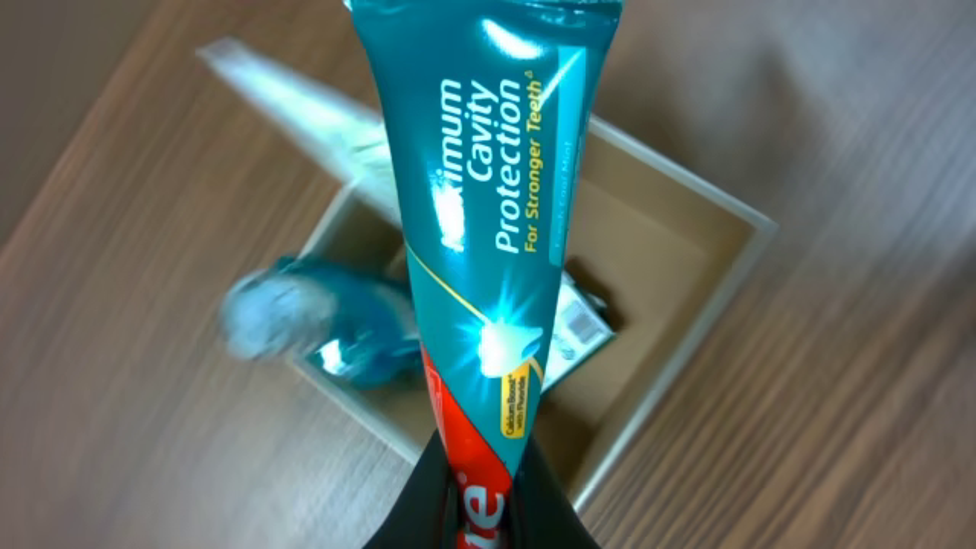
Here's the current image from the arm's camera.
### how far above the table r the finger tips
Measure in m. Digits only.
0.240

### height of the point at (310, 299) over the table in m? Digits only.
0.160

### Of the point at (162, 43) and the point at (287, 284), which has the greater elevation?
point at (287, 284)

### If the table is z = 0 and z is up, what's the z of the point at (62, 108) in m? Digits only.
0.022

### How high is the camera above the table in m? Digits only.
0.336

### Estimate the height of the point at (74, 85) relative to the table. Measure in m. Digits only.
0.024

